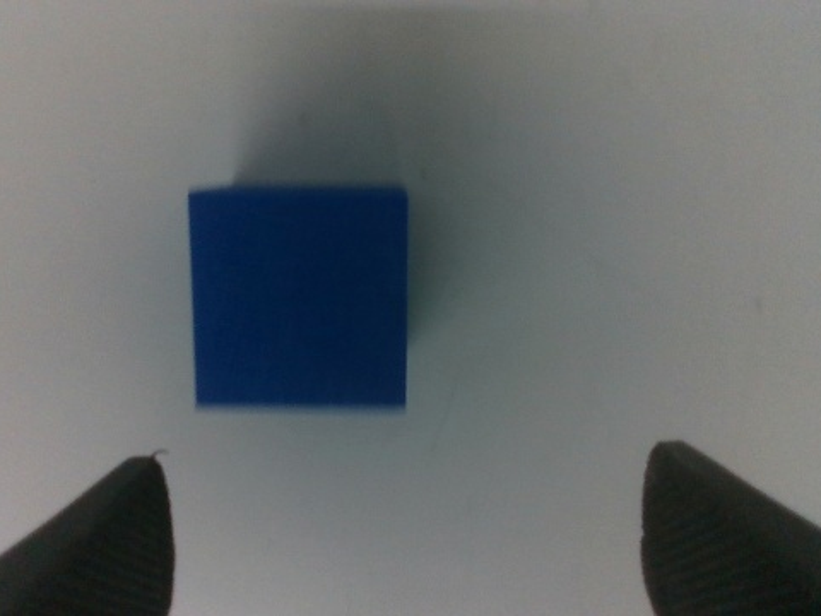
the blue cube z-depth: 175 millimetres
the blue cube measured width: 49 millimetres
